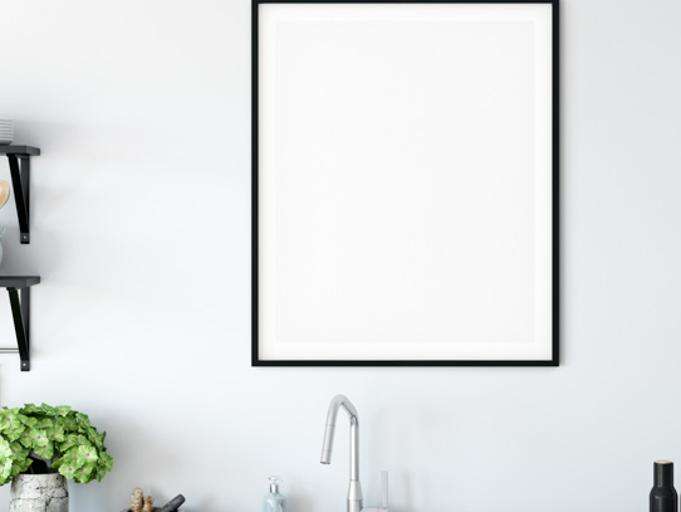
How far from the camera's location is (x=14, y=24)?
2822 millimetres

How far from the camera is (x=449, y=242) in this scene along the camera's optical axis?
9.33 ft

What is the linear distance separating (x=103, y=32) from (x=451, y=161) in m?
0.96

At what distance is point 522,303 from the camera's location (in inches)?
112

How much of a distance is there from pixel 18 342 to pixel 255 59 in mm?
950

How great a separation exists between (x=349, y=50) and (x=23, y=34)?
2.78ft

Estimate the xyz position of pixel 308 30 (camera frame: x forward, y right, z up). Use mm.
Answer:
(2833, -83, 579)

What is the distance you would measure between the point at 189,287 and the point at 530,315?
0.89m

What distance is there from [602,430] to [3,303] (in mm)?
1601

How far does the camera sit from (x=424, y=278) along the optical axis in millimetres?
2842

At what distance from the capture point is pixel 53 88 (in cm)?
283

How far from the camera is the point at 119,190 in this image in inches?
111

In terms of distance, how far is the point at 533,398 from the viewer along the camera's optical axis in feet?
9.38

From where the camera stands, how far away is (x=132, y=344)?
2.83m

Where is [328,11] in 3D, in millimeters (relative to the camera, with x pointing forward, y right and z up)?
(2833, -31, 626)

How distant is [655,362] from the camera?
2860mm

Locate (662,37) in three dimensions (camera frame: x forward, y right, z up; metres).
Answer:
(2.86, 0.83, 0.56)

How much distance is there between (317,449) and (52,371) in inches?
28.5
